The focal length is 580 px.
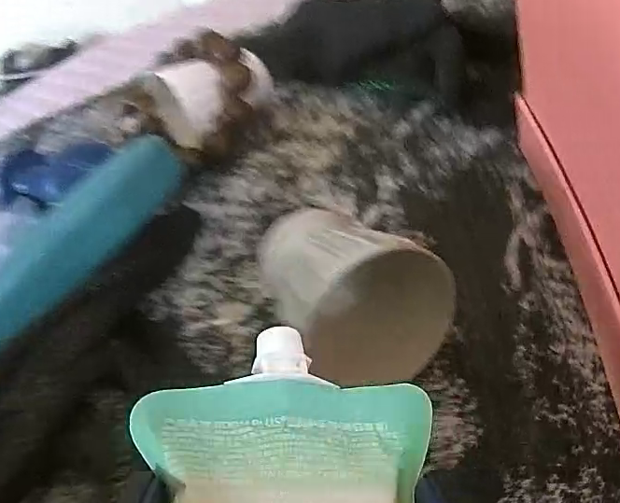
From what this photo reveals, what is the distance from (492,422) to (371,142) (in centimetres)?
17.5

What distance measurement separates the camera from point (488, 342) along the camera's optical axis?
0.687 ft

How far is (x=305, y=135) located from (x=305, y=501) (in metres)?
0.261

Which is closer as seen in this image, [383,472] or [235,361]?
[383,472]

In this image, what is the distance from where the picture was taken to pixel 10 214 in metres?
0.361

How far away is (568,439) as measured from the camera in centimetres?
17.4

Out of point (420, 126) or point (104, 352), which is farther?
point (420, 126)

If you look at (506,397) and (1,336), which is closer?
(506,397)

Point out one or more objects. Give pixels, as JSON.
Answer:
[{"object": "grey cup", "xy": [359, 286]}]

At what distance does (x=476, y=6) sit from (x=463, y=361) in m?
0.293

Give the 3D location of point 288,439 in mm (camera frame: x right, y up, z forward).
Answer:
(-4, -37, 110)

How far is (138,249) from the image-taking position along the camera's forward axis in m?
0.269

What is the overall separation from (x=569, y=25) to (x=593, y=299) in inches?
3.80

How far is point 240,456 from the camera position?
0.347ft

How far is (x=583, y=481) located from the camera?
0.163 m

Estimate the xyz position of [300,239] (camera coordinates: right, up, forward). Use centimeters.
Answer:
(-0.3, 0.4, 20.7)

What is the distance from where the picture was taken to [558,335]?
20.1 cm

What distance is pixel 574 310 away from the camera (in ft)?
0.676
